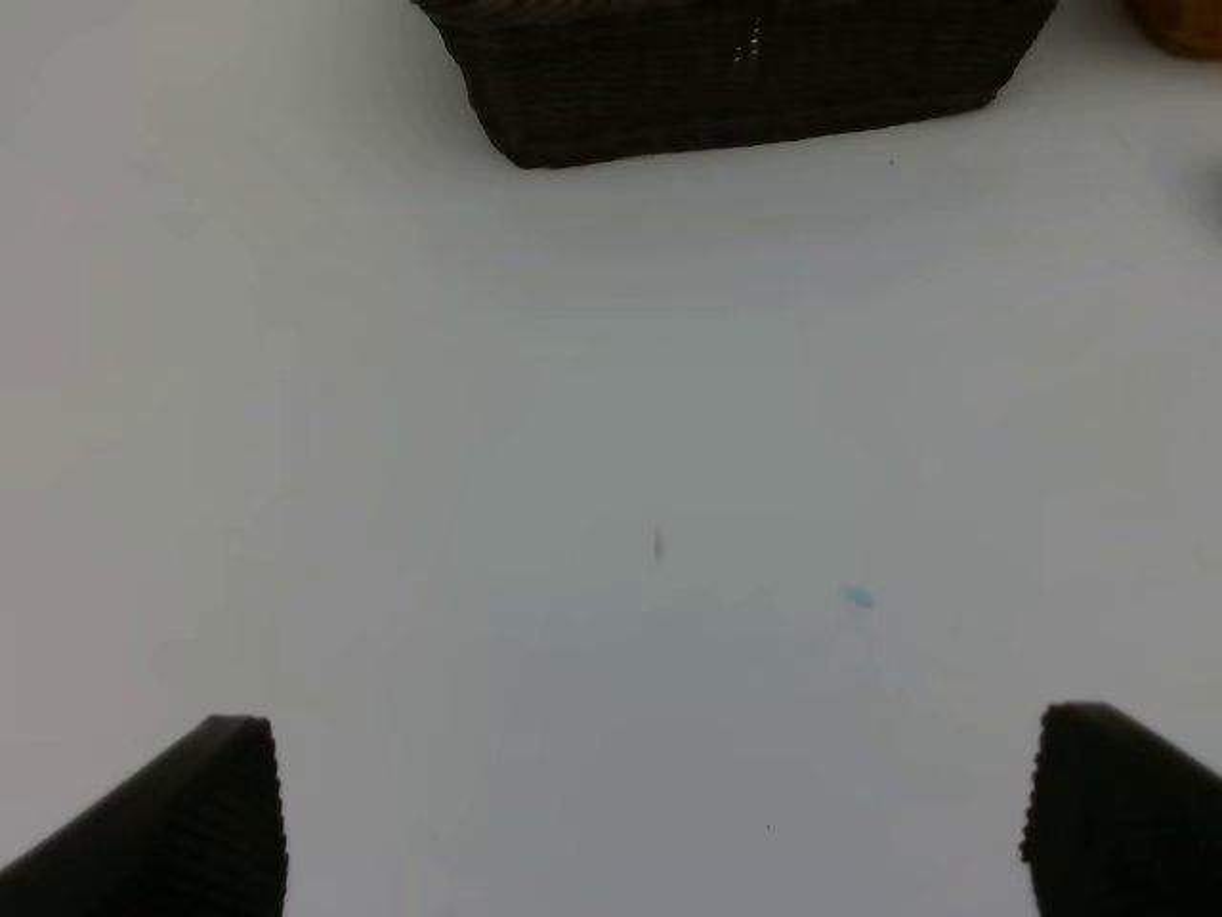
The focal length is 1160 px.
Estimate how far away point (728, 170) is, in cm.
53.2
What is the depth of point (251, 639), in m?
0.393
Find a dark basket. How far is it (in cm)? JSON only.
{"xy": [726, 86], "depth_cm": 50.2}
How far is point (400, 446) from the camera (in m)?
0.440
